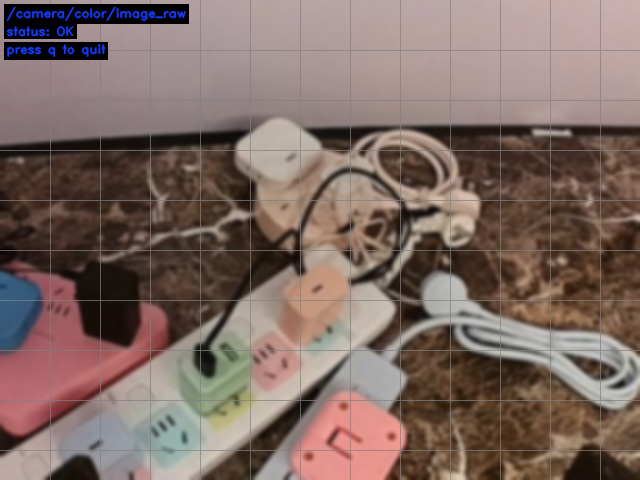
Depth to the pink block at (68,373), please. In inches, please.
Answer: 12.4
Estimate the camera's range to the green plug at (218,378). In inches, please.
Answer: 11.8
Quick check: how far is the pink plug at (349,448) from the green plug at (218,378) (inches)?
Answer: 3.6
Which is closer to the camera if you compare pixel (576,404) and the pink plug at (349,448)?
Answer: pink plug at (349,448)
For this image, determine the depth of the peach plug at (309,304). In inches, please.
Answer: 13.5
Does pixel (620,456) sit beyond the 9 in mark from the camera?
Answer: yep
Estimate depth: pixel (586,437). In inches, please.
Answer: 15.4
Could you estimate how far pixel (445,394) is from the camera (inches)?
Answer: 15.7
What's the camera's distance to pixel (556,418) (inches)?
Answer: 15.7
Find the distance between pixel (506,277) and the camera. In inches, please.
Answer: 18.7
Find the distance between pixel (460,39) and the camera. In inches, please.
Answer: 20.1
